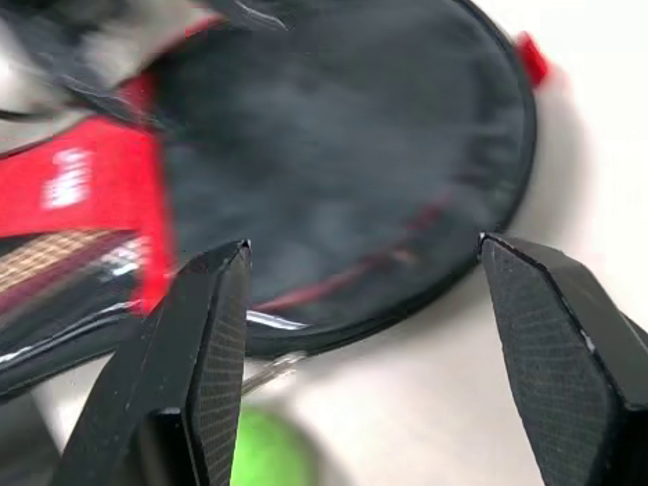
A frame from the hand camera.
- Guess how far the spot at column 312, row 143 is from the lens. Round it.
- 23cm
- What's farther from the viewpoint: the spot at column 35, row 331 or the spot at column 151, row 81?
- the spot at column 151, row 81
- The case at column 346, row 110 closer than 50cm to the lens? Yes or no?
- yes
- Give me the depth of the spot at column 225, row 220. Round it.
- 22cm
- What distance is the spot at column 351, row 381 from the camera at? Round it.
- 20cm
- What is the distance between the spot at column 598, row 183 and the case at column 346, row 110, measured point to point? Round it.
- 11cm
